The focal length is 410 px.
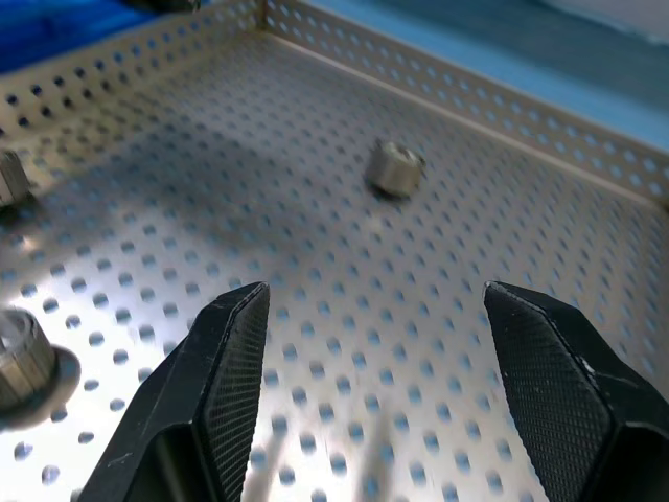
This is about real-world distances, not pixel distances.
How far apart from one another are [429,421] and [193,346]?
14.2cm

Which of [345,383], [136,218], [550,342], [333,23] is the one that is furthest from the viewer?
[333,23]

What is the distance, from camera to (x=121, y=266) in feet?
0.678

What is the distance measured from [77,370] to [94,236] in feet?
0.249

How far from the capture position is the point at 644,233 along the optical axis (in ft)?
0.932

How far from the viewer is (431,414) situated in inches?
7.20

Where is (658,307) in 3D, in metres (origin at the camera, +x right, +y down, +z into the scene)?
(0.197, 0.035, 0.242)

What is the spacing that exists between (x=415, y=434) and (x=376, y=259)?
95mm

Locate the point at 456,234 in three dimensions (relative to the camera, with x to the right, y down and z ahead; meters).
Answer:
(0.079, -0.010, 0.256)

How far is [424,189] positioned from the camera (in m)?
0.279

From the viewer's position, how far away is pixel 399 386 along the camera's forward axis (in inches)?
7.44

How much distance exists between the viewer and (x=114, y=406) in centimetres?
16.4

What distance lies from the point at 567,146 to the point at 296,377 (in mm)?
282

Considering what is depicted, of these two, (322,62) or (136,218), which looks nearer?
(136,218)

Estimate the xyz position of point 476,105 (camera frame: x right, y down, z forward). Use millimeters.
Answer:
(122, -121, 339)

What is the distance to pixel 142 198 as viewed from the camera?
0.779ft

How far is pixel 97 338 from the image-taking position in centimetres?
18.1

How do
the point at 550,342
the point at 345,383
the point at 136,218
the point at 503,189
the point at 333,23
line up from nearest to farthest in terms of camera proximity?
the point at 550,342 < the point at 345,383 < the point at 136,218 < the point at 503,189 < the point at 333,23

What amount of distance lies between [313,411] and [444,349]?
7.4 centimetres

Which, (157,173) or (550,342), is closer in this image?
(550,342)

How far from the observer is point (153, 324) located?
0.190m

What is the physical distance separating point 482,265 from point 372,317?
8.1cm

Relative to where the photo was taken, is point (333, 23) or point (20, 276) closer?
point (20, 276)
